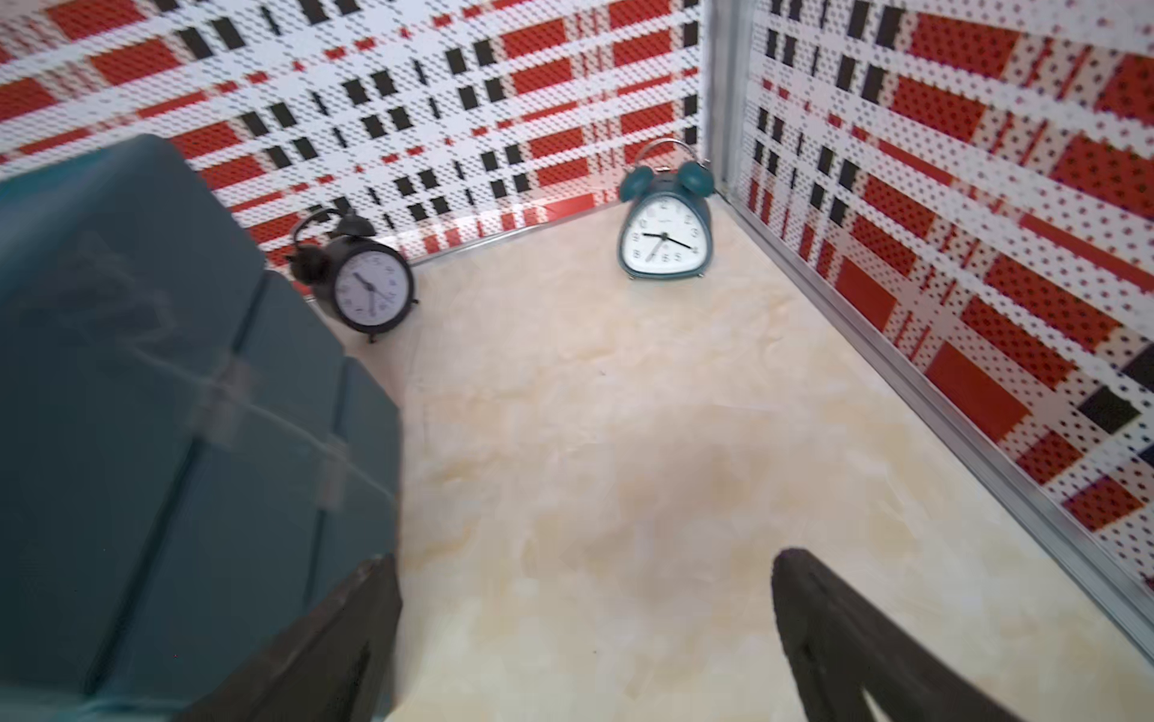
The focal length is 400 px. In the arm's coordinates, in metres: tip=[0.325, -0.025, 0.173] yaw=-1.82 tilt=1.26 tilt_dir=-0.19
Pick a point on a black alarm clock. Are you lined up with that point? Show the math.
Black alarm clock: pixel (365, 288)
Going straight down, the gripper lands at: (641, 698)
Gap right in the picture ≈ -0.240 m
Gap up in the picture ≈ 0.299 m
Picture right, in the arm's axes = (cos(yaw), sin(yaw)) = (cos(-1.82), sin(-1.82)) = (-0.247, -0.969)
Picture up, in the arm's axes = (-sin(yaw), cos(yaw)) = (0.969, -0.247)
Move = gap right × picture right + gap up × picture up = -0.240 × (-0.247, -0.969) + 0.299 × (0.969, -0.247) = (0.349, 0.159) m
Goal = tip + move = (0.325, -0.025) + (0.349, 0.159) = (0.674, 0.134) m
Distance to move = √(0.349² + 0.159²) = 0.384 m
Lined up (within 0.02 m)? 0.384 ≥ 0.02, so no
